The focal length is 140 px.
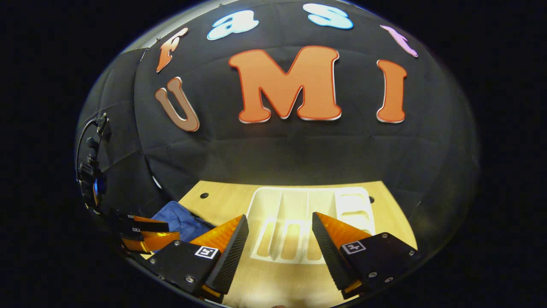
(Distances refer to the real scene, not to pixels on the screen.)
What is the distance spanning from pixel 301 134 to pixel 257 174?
313 mm

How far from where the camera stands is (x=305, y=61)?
1.073 ft

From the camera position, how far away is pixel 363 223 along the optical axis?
10.30 inches

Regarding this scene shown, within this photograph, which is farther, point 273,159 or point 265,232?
point 273,159

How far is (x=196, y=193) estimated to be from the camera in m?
0.67

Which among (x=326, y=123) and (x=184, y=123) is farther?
(x=184, y=123)

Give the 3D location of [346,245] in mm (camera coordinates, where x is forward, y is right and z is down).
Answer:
(65, 49, 67)

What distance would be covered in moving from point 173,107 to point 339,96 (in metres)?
0.67

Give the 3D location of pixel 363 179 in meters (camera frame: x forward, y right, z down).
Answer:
(0.593, 0.462, 0.127)

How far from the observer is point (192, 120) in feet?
1.56

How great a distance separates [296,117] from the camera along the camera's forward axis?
45.3 centimetres

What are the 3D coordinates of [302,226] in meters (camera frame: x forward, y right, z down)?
(0.436, 0.104, 0.283)

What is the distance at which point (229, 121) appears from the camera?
49.4cm

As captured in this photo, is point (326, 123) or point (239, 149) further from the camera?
point (239, 149)

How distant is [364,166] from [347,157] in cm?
12.1

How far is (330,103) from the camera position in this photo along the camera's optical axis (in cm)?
39.8

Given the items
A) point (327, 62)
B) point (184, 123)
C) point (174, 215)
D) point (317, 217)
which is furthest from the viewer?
point (184, 123)

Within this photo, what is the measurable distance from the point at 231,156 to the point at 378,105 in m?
0.66

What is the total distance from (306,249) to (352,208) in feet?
0.70

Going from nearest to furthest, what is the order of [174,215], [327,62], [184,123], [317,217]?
[317,217]
[327,62]
[174,215]
[184,123]

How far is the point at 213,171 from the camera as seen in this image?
0.70 m

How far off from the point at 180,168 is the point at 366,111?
3.269 ft

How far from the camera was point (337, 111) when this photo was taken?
41.1 cm
